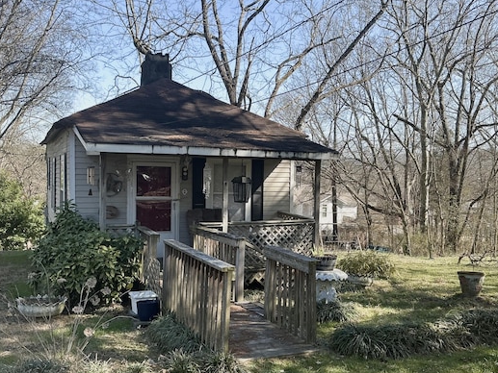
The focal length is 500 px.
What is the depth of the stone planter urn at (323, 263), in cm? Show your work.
Edge pixels: (313, 257), (337, 257)
Physical span ≈ 35.8 cm
Span in the image = 337 - 313 = 24 px
Distance = focal length × physical span / span in the image = 500 × 35.8 / 24 = 745.8 cm
